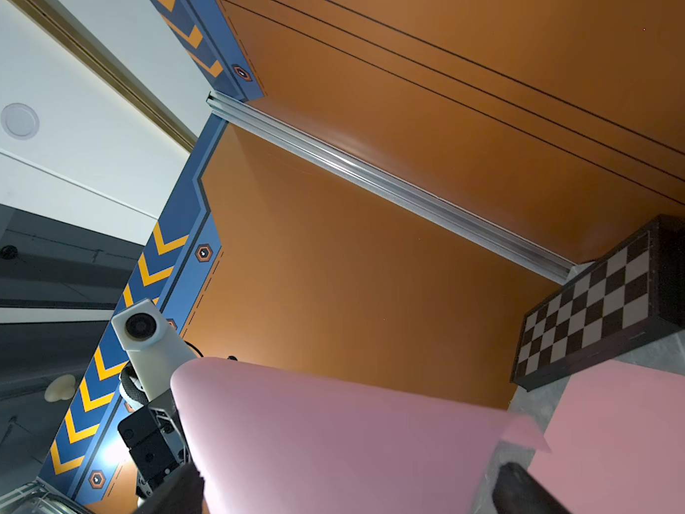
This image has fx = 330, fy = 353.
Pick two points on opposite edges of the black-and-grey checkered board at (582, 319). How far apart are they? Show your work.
True size ≈ 28.4 cm
Opposite edges: (515, 368), (648, 272)
Apparent size = √((648 − 515)² + (368 − 272)²) = 164 px
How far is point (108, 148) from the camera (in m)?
1.806
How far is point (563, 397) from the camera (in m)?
0.546
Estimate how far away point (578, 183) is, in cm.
48.4
